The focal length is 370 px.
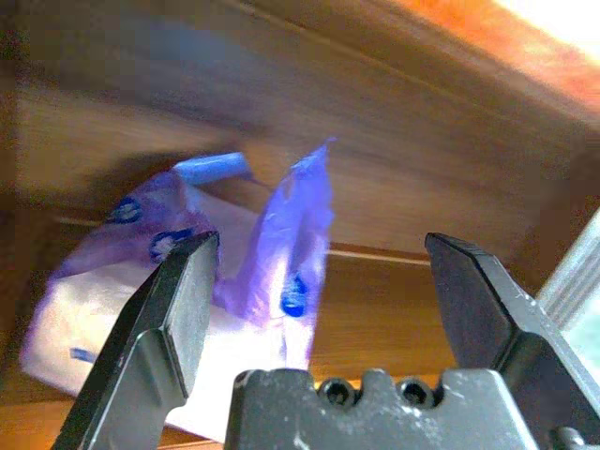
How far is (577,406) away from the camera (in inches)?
2.44

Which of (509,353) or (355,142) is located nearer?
(509,353)

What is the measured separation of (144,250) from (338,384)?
12.7 cm

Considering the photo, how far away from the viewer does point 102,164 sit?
9.44 inches

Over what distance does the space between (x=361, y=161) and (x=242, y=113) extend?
0.350ft

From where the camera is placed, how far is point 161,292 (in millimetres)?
78

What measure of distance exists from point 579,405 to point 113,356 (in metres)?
0.081

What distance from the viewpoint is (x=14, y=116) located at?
0.194m

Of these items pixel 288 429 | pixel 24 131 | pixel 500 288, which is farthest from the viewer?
pixel 24 131

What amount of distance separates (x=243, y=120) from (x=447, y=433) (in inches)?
9.34

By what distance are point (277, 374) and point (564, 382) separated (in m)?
0.050

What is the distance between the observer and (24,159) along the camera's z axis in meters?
0.215

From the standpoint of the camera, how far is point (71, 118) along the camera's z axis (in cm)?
22.3

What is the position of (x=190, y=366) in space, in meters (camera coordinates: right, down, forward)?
(-0.024, 0.031, 0.083)

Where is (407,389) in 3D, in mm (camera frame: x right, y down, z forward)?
(18, 28, 64)

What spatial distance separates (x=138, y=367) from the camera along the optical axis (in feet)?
0.222

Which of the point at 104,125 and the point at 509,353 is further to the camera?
the point at 104,125

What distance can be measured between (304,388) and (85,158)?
0.764 feet

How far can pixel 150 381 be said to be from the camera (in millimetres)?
72

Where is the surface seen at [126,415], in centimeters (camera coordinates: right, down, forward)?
(-3.1, 3.3, 6.5)

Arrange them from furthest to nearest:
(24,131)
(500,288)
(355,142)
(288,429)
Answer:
1. (355,142)
2. (24,131)
3. (500,288)
4. (288,429)

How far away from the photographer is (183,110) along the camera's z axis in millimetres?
243

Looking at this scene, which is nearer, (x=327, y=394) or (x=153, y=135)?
(x=327, y=394)
